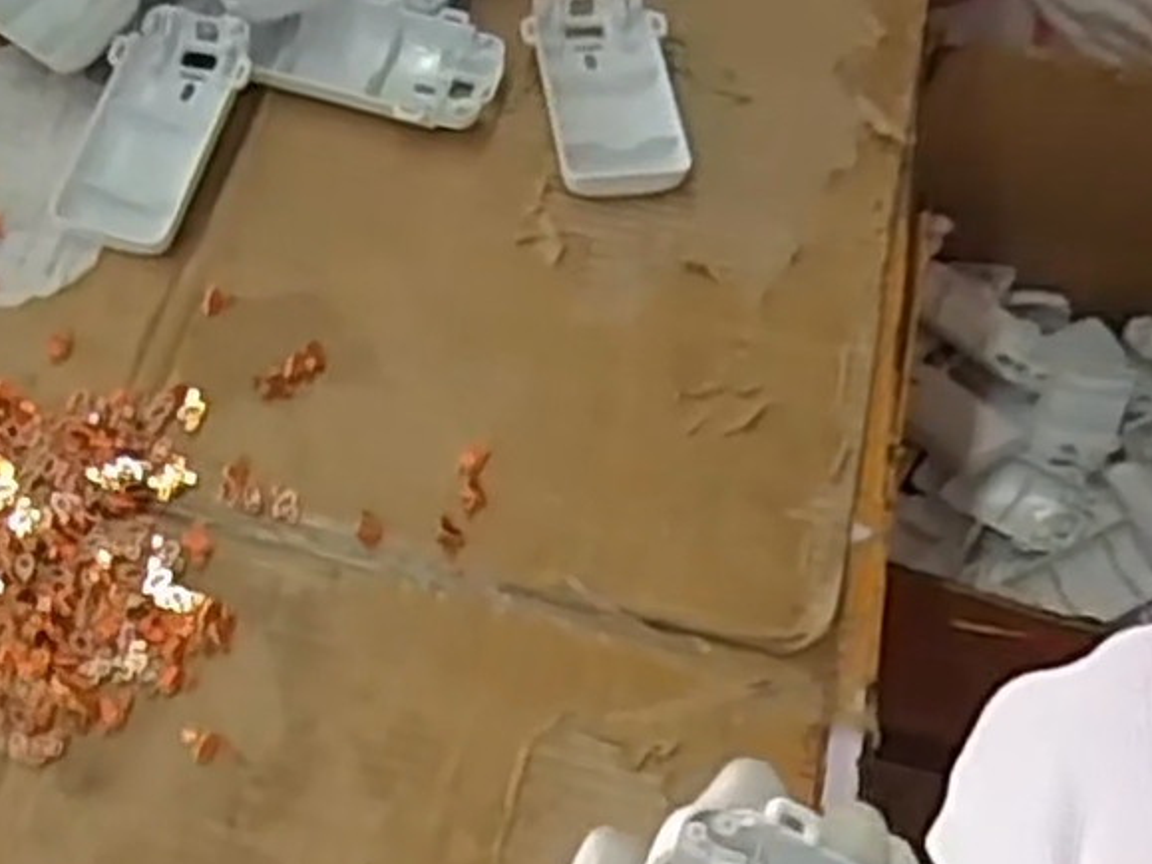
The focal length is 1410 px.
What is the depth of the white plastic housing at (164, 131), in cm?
50.5
